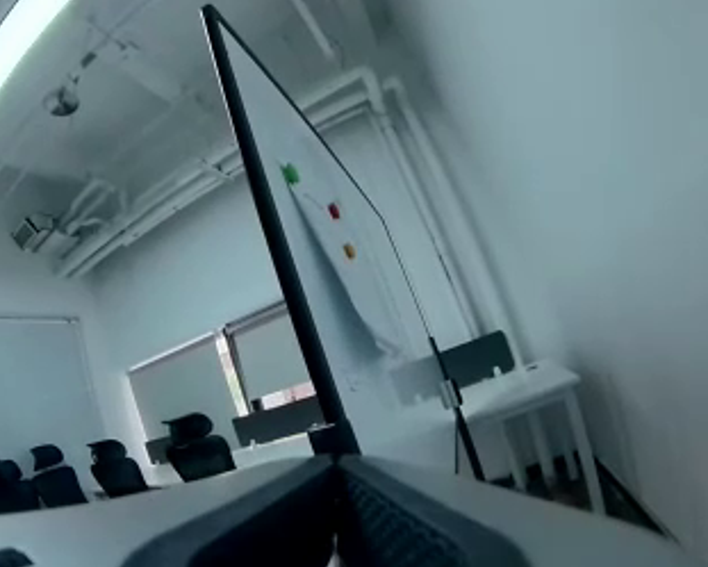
viewer distance to the spot at column 588, row 142:
0.82m
depth at the spot at column 424, row 272:
2.24m
the spot at column 119, row 169 camera depth:
2.87m
measured depth of the spot at column 490, row 78:
1.26m
lens-to-spot at column 365, row 46 distance:
2.44m
